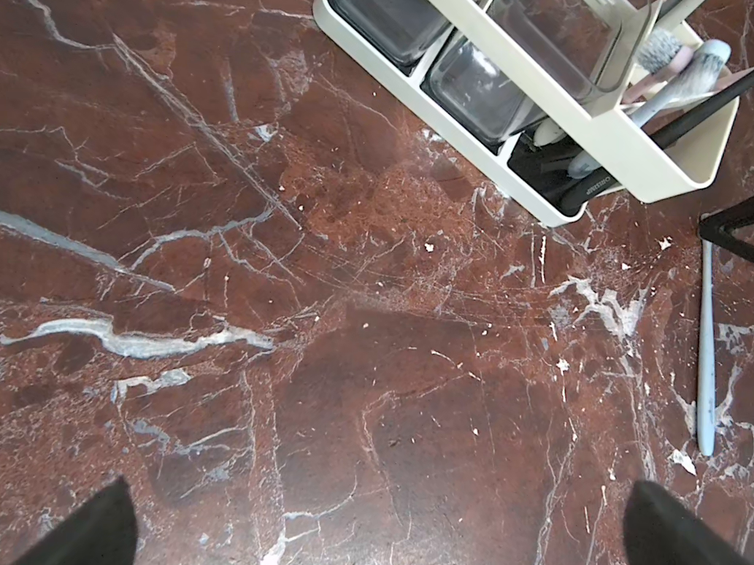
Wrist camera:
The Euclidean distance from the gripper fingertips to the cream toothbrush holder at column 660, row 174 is 0.238 m.
